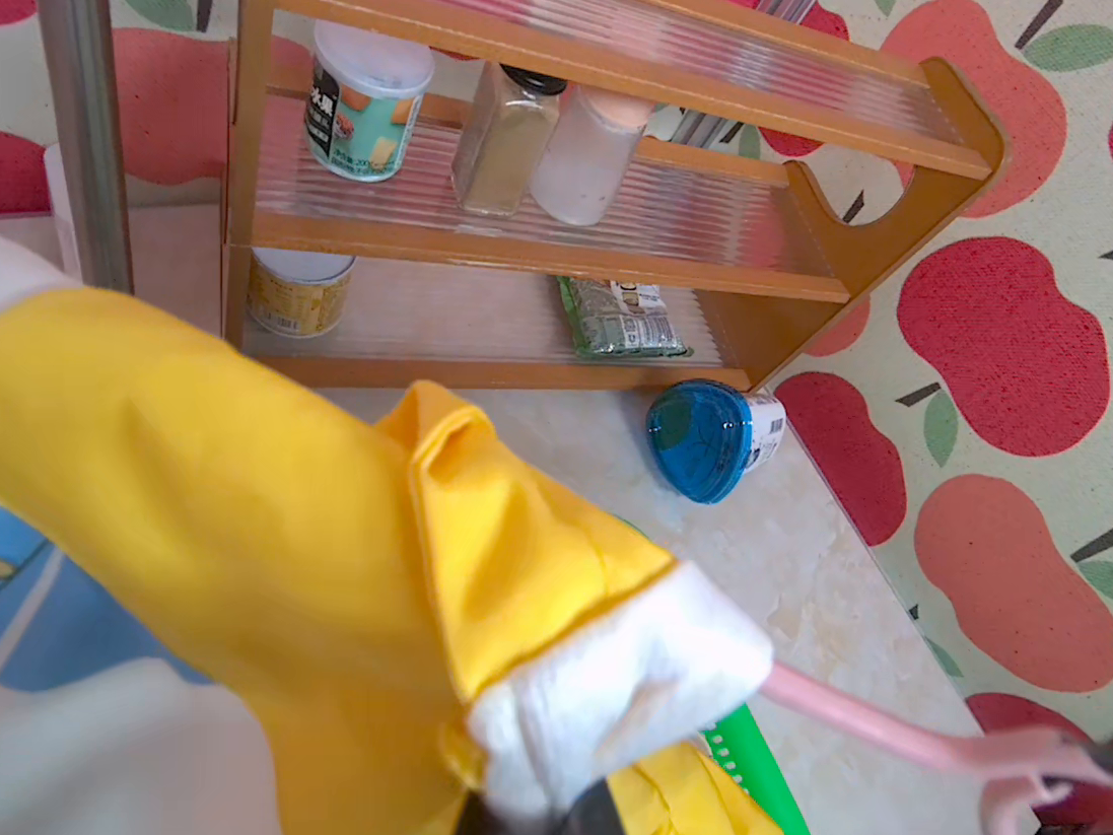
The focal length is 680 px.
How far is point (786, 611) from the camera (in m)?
0.580
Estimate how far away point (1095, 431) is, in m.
0.543
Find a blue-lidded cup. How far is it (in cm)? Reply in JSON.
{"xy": [716, 429], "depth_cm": 56.3}
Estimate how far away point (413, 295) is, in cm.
58.6
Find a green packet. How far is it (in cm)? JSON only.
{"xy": [622, 328], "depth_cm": 61.8}
